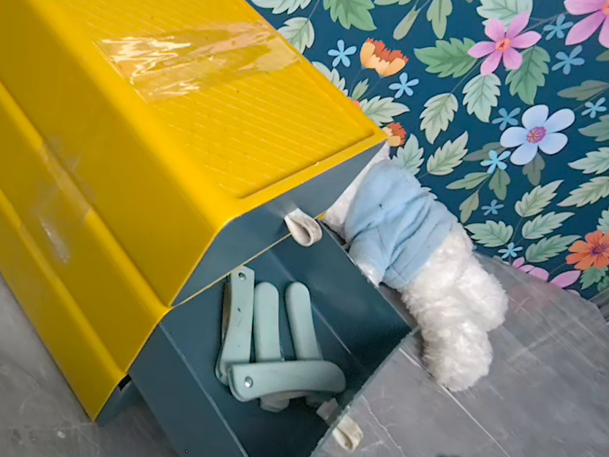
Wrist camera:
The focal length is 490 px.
Checking: how far is the spot at pixel (542, 347) from my camera right now in centimeters?
78 centimeters

Which has the larger distance to the camera, the spot at pixel (297, 352) or the spot at pixel (529, 384)?
the spot at pixel (529, 384)

If you stretched a string from the spot at pixel (297, 352) straight to the spot at pixel (529, 384), how long would it be in centimeters?
43 centimeters

How big is the depth gap between the spot at pixel (599, 276) and the spot at pixel (61, 178) in centimeters?
70 centimeters

Estimate how far from the lens the spot at pixel (419, 21) is. In centimeters, please.
62 centimeters

